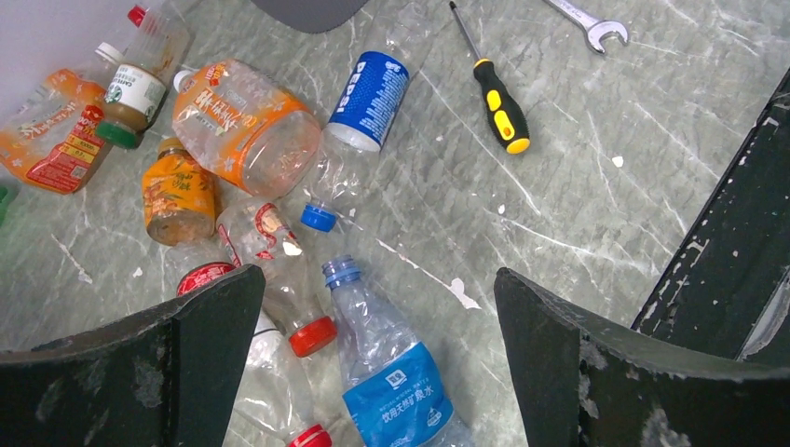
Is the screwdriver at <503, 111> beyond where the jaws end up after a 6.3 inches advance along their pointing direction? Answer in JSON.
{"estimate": true}
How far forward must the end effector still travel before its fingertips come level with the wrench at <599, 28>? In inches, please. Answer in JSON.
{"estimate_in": 12.0}
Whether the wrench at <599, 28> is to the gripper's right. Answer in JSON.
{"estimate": true}
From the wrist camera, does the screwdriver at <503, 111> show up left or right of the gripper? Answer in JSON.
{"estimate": "right"}
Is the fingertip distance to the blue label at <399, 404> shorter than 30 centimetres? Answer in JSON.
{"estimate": true}
